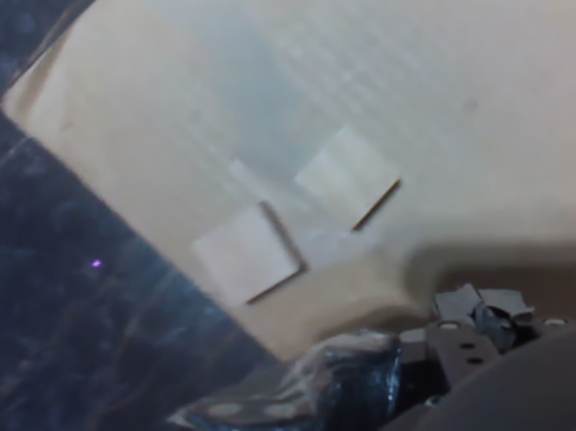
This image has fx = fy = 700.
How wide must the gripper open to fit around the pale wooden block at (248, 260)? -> It's about 32 mm across.
